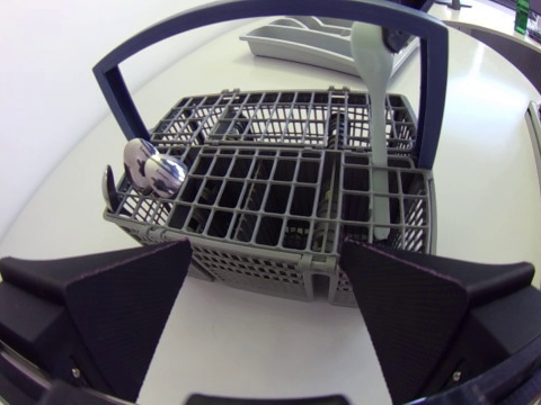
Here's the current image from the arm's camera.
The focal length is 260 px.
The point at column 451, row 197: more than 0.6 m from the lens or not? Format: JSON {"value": false}
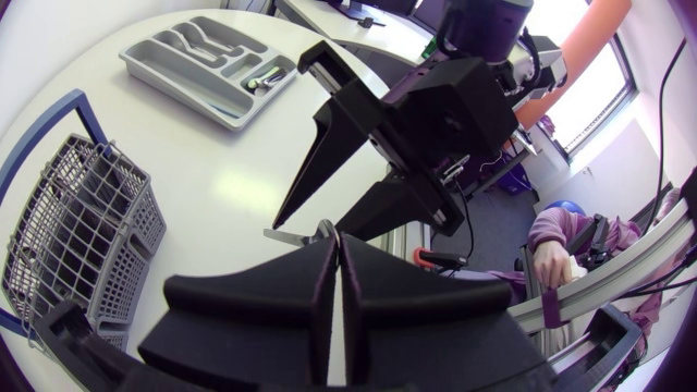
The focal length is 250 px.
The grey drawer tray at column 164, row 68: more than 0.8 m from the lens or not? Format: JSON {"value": false}
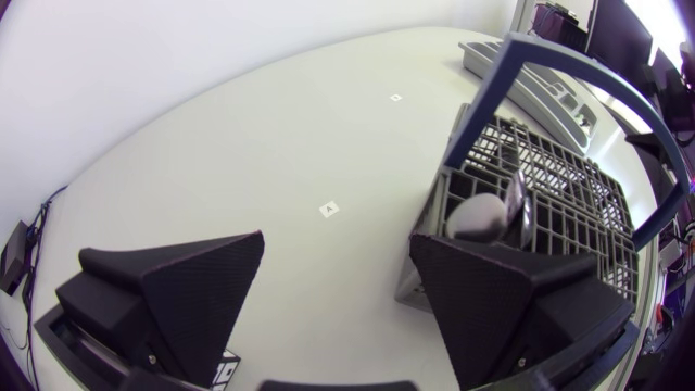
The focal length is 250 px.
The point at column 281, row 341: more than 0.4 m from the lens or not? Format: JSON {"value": false}
